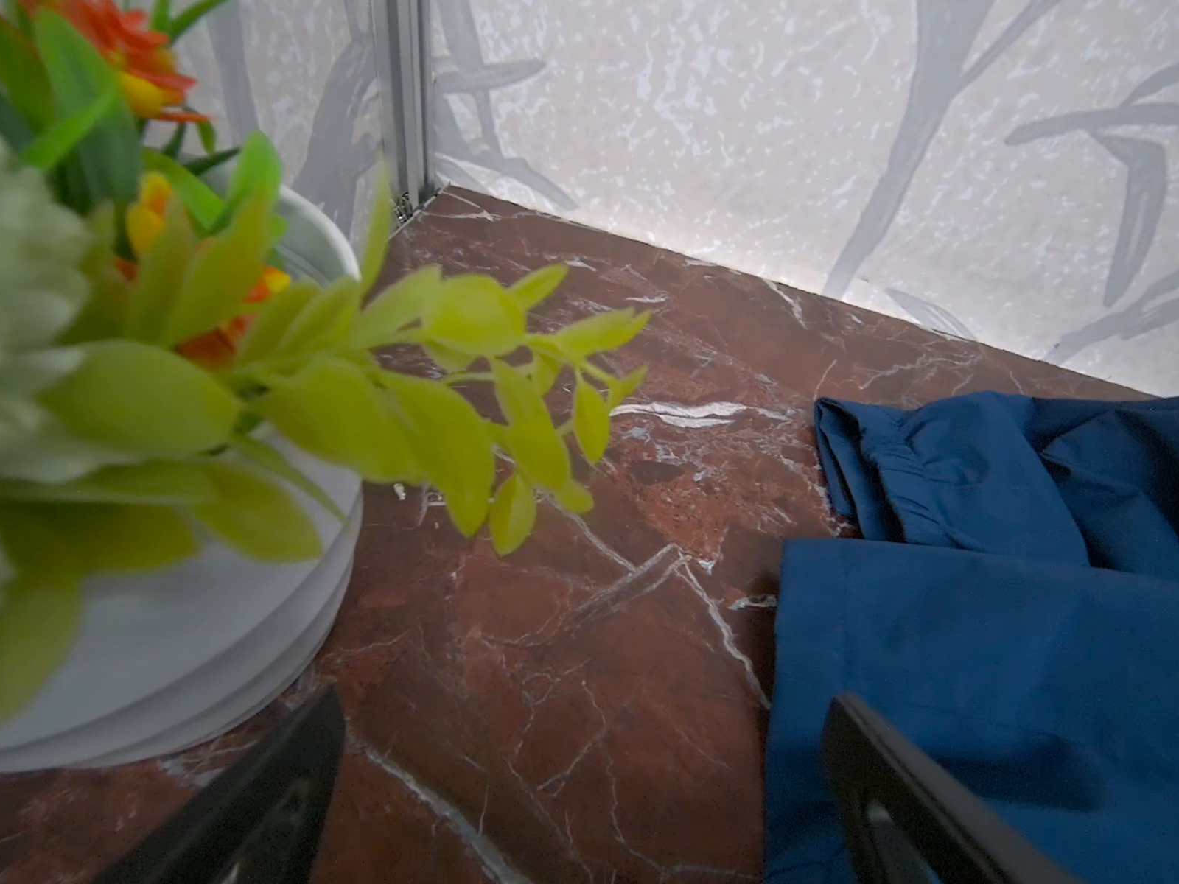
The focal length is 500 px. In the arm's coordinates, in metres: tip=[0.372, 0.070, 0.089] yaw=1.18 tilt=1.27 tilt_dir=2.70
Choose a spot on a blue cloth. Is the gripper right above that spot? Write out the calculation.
Blue cloth: at (1048, 636)
Spot straight below the gripper: (530, 823)
Offset right in the picture: about 0.164 m
Offset up in the picture: about 0.042 m
Picture right, in the arm's axes = (cos(yaw), sin(yaw)) = (cos(1.18), sin(1.18)) = (0.381, 0.925)
Picture up, in the arm's axes = (-sin(yaw), cos(yaw)) = (-0.925, 0.381)
Move = offset right * picture right + offset up * picture up = 0.164 * (0.381, 0.925) + 0.042 * (-0.925, 0.381) = (0.024, 0.168) m
Goal = tip + move = (0.372, 0.070) + (0.024, 0.168) = (0.396, 0.238) m
Distance to move = sqrt(0.024^2 + 0.168^2) = 0.170 m
Lined up (within 0.02 m)? 0.170 >= 0.02, so no
